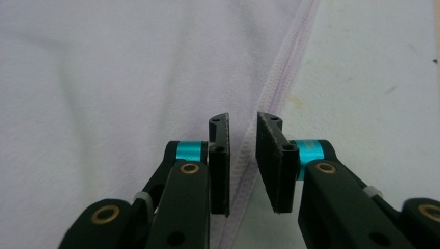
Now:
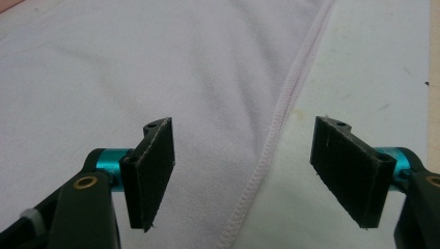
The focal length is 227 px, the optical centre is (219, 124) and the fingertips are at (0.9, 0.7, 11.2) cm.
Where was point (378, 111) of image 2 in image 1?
[384, 95]
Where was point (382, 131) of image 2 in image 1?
[390, 118]
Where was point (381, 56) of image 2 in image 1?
[383, 32]
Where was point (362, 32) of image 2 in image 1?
[360, 5]
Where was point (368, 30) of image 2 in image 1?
[367, 3]
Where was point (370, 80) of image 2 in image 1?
[374, 59]
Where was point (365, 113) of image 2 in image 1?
[371, 98]
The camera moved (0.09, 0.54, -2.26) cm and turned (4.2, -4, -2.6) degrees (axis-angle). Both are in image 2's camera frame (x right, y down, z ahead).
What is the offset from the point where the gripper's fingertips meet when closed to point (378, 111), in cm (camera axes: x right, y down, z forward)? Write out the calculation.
Same point in image 1: (384, 95)
Lens distortion: small
Without the rotation = (384, 95) rotated by (-4.2, 4, 2.6) degrees = (409, 119)
Disparity in x = 409 - 378 = 31 px
Pixels from centre = 409 - 219 = 190 px
Depth = (focal length * move right - pixels from centre * move ahead) / disparity = (227 * 0.09 - 190 * (-2.26)) / 31 = (20.43 - (-429.4)) / 31 = 449.83 / 31 = 14.5 cm
Right of the camera = (x - centre x) * depth / focal length = (378 - 219) * 14.5 / 227 = 10.2 cm
Down from the camera = (y - centre y) * depth / focal length = (111 - 124) * 14.5 / 227 = -0.8 cm
From the fingertips = (right, down, depth) - fingertips = (10.2, -0.8, 14.5) - (0.9, 0.7, 11.2) = (9.3, -1.5, 3.3) cm
Between the fingers? no
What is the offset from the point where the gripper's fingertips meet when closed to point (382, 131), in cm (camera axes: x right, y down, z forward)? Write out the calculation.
Same point in image 1: (390, 118)
Lens distortion: small
Without the rotation = (390, 118) rotated by (-4.2, 4, 2.6) degrees = (416, 143)
Disparity in x = 416 - 382 = 34 px
Pixels from centre = 416 - 219 = 197 px
Depth = (focal length * move right - pixels from centre * move ahead) / disparity = (227 * 0.09 - 197 * (-2.26)) / 34 = (20.43 - (-445.22)) / 34 = 465.65 / 34 = 13.7 cm
Right of the camera ~ 10.0 cm
Down from the camera ~ 0.4 cm
From the fingertips = (right, down, depth) - fingertips = (10.0, 0.4, 13.7) - (0.9, 0.7, 11.2) = (9.1, -0.3, 2.5) cm
Between the fingers? no
